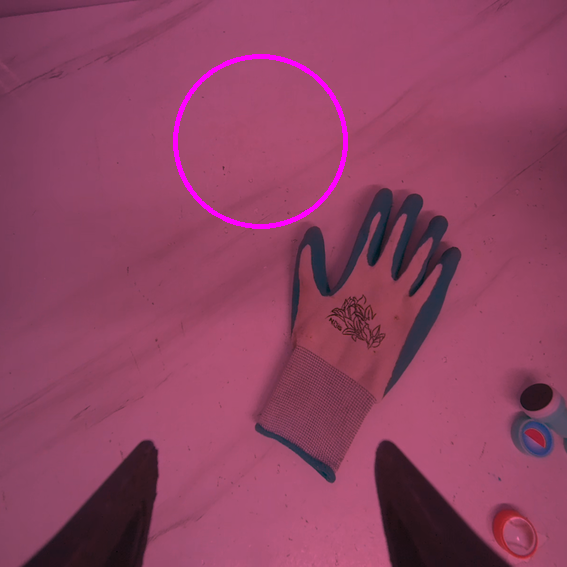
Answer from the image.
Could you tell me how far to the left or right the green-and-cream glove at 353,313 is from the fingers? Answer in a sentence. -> The left-right offset of the green-and-cream glove at 353,313 with respect to the end effector is 70 millimeters right.
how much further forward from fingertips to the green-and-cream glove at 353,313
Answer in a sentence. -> For the fingertips to be even with the green-and-cream glove at 353,313, the arm must advance 163 millimeters.
